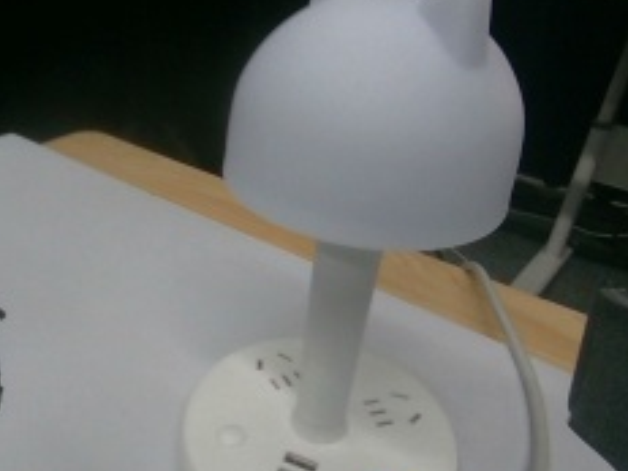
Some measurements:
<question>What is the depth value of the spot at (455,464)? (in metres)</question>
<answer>Around 0.243 m.</answer>
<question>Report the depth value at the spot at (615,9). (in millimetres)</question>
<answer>Around 1518 mm.</answer>
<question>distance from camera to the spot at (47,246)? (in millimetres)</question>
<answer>Around 393 mm.</answer>
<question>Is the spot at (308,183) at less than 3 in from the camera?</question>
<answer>No.</answer>
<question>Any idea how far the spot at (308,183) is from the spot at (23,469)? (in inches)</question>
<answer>Around 7.5 in.</answer>
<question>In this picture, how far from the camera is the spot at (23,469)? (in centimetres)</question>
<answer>Around 23.9 cm.</answer>
